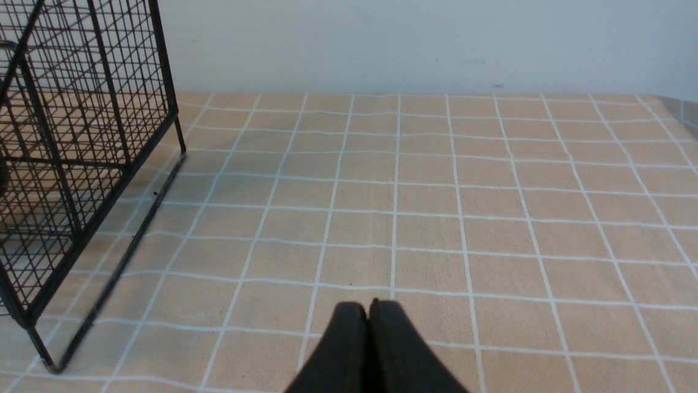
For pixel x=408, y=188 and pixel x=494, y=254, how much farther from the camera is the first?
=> My estimate is 6.3cm.
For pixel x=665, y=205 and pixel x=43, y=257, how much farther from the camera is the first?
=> My estimate is 6.0cm.
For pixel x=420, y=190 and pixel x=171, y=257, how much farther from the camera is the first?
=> My estimate is 6.1cm.
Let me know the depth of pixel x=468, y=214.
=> Approximately 41.8cm.
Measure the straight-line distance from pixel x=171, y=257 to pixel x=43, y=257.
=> approx 8.0cm
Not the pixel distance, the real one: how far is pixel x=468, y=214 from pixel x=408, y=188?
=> About 5.4cm.
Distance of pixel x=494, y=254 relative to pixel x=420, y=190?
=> It's about 8.7cm.
